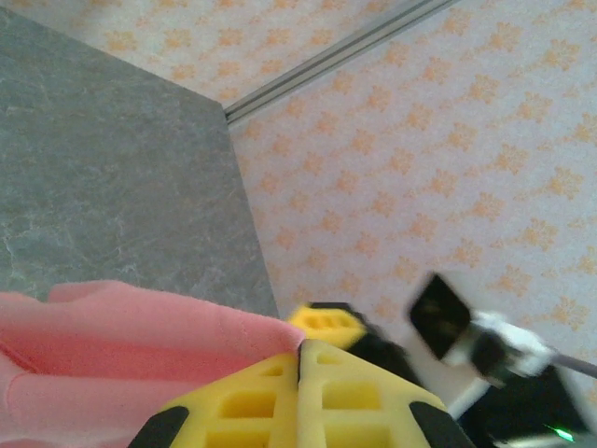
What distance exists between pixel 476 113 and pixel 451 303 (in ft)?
1.968

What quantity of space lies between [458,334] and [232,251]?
58.1 cm

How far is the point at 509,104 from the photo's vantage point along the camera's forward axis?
0.662 meters

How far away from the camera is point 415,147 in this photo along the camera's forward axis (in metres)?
0.739

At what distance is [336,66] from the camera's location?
0.805 m

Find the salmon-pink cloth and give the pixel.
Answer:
(112, 346)

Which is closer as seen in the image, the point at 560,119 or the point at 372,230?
the point at 560,119

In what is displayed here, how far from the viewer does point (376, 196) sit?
2.551ft

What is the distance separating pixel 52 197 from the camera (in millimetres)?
460

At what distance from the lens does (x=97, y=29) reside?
56.5 cm

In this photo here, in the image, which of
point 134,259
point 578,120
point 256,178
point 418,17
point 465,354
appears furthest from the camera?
point 256,178

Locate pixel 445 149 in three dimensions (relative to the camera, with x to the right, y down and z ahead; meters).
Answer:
(0.296, -0.147, 0.713)

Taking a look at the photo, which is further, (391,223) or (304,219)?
(304,219)

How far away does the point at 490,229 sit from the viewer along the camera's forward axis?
67.9cm

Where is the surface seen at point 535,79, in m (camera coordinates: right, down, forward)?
(0.429, -0.257, 0.644)

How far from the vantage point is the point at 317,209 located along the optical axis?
84.0 cm

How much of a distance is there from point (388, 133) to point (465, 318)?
0.623 m

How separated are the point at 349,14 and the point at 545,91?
0.381 meters
